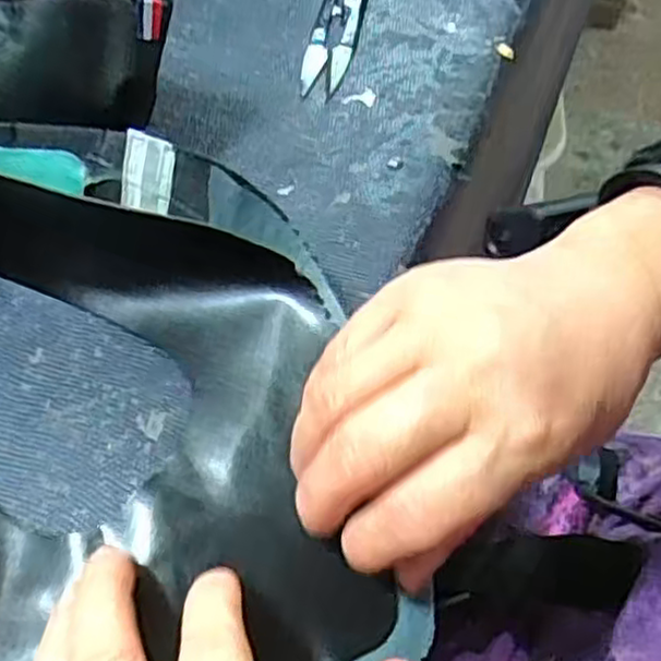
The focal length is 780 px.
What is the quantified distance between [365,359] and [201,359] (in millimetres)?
79

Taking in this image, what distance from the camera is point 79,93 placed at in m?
0.282

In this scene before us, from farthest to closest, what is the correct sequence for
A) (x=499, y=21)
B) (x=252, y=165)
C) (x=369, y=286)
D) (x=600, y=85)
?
(x=600, y=85)
(x=499, y=21)
(x=252, y=165)
(x=369, y=286)

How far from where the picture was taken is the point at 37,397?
0.268 meters

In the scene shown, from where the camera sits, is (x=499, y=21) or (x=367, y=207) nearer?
(x=367, y=207)

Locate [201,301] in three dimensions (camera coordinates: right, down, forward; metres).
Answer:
(-0.045, -0.010, 0.268)

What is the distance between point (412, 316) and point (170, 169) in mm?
101

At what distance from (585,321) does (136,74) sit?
0.605ft

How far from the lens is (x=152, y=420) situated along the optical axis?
0.261 metres

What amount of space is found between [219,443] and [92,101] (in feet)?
0.449

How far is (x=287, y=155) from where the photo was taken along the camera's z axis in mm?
329

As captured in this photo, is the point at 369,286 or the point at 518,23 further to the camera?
the point at 518,23

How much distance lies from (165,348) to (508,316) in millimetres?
125

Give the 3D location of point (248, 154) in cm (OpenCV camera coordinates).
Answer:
(-3.5, -7.5, 32.9)

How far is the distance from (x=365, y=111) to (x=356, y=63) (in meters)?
0.033

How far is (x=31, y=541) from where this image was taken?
9.09 inches

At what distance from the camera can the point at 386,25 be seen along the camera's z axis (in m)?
0.374

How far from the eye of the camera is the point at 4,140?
0.831ft

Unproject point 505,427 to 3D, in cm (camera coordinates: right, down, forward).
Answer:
(4.1, 2.3, 18.9)

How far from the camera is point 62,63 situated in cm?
27.4

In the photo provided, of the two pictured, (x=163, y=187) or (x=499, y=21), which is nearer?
(x=163, y=187)

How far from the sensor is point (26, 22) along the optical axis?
264mm

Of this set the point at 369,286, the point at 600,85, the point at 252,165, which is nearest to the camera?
the point at 369,286
